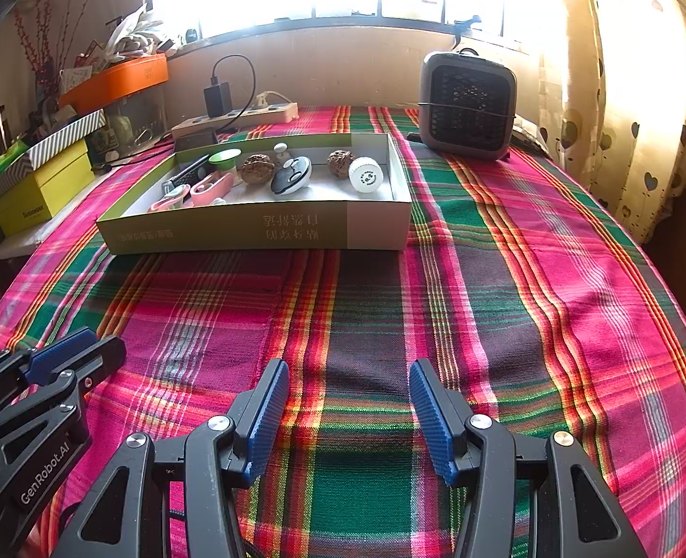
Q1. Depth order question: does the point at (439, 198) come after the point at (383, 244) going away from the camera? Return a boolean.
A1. true

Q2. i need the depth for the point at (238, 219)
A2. I'd estimate 0.171 m.

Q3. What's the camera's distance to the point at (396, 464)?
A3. 0.095 m from the camera.

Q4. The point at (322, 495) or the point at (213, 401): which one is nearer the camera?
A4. The point at (322, 495), I think.

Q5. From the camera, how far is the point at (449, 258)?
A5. 0.179 m or so.

